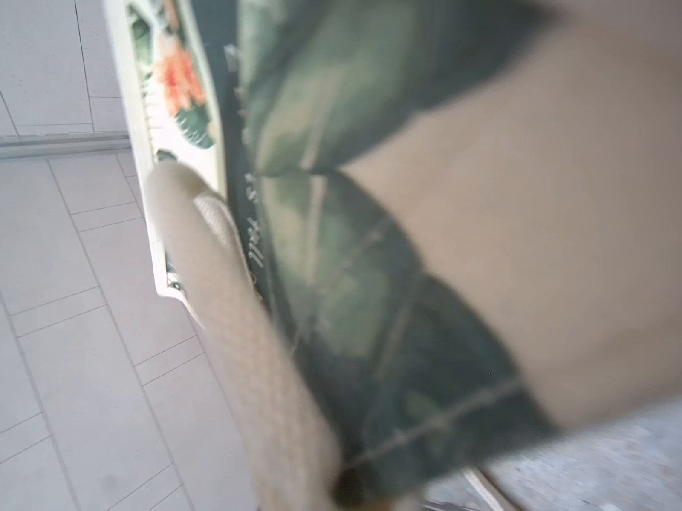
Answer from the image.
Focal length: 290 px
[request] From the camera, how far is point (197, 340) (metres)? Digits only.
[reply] 0.536
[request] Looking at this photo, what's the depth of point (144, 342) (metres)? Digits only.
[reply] 0.482
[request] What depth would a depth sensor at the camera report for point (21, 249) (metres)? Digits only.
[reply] 0.423
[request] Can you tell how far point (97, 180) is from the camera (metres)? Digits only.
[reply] 0.529
